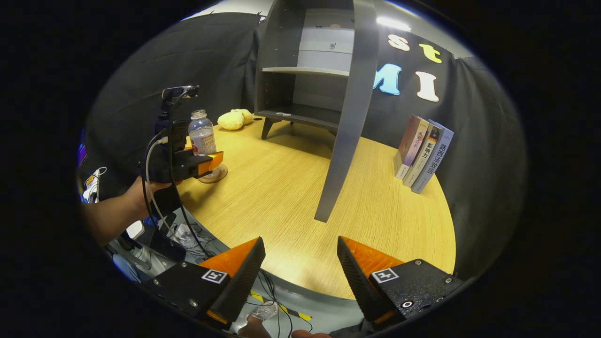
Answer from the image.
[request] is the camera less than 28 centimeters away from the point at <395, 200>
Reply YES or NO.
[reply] NO
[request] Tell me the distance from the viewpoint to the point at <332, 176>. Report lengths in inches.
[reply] About 5 inches from the camera.
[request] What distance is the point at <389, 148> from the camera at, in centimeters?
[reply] 64 centimeters, roughly.
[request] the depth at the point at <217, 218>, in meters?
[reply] Roughly 0.27 meters.
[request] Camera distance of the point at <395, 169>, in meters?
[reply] 0.48 meters or so.
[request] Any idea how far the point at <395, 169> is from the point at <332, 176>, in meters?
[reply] That's roughly 0.49 meters.
